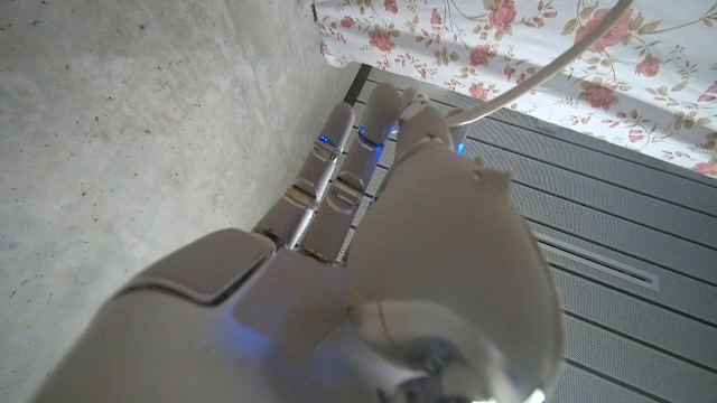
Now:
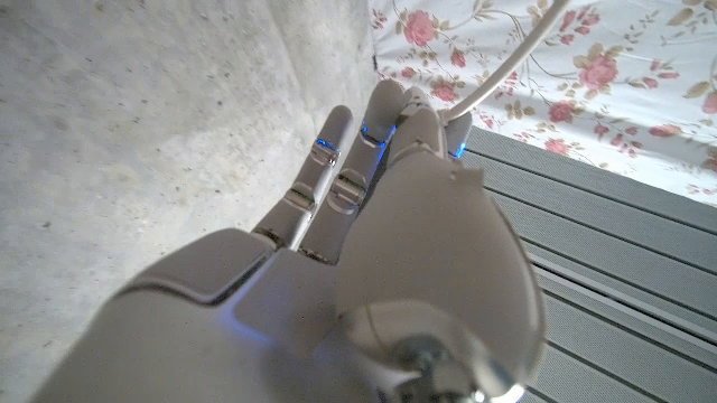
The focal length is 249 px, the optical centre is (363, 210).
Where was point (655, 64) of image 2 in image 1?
[541, 4]
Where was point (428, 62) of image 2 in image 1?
[364, 9]
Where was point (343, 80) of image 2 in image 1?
[283, 33]
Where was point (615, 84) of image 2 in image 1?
[515, 24]
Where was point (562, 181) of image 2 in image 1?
[491, 144]
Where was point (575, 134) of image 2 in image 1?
[490, 77]
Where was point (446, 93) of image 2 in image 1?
[383, 42]
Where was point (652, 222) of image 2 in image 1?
[558, 173]
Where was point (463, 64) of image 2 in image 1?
[395, 10]
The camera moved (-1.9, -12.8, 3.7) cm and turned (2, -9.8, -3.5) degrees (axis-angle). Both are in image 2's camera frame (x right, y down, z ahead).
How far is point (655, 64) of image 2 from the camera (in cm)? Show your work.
Same point in image 1: (541, 4)
Lens distortion: small, but non-square pixels can throw off triangulation
Depth by eye: about 44.1 cm
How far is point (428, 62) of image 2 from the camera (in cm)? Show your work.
Same point in image 1: (364, 9)
Lens distortion: small, but non-square pixels can throw off triangulation
Depth by eye: about 68.6 cm
